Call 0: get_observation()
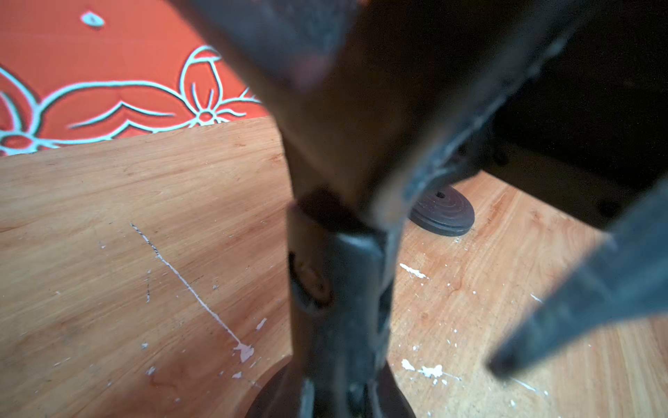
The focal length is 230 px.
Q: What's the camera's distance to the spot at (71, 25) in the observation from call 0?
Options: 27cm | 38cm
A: 27cm
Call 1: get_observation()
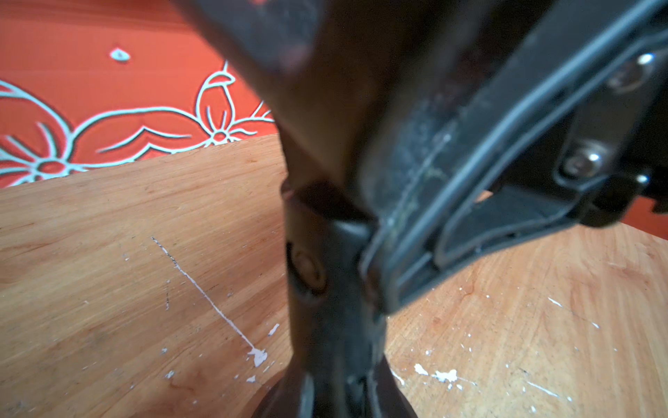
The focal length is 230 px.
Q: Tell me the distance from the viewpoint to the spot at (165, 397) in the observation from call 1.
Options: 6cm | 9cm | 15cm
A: 15cm
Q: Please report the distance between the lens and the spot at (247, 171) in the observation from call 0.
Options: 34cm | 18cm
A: 34cm
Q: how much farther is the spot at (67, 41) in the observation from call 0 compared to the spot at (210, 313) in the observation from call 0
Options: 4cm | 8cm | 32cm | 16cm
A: 8cm
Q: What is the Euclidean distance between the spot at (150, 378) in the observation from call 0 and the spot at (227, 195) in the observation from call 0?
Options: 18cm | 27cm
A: 18cm
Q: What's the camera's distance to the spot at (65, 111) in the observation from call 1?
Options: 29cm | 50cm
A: 29cm
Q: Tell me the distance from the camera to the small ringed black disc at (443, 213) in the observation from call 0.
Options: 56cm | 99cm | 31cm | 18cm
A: 31cm
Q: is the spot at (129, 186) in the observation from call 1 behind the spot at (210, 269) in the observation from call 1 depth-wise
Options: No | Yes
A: Yes
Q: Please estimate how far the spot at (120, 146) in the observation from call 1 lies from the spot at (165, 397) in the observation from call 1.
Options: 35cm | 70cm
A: 35cm
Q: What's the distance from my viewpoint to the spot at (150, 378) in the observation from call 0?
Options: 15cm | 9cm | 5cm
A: 15cm
